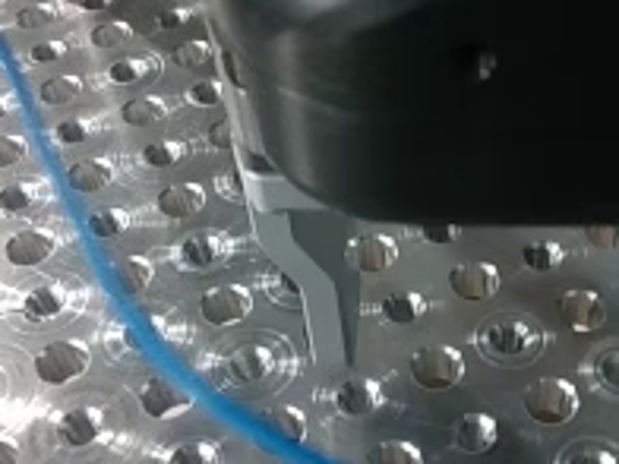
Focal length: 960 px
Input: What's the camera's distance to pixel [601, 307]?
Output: 165mm.
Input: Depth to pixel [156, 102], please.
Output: 215mm.
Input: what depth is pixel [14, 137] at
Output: 212mm.
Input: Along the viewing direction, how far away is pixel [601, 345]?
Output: 160mm.
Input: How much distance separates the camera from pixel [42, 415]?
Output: 165mm.
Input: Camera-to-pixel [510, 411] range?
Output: 154mm.
